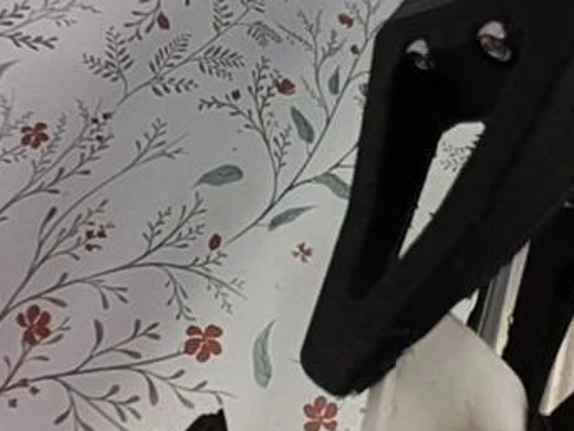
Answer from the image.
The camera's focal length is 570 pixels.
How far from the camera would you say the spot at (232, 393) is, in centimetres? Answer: 24.4 cm.
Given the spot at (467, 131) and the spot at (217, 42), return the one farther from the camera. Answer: The spot at (467, 131).
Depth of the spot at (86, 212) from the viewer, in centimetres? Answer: 25.0 cm.
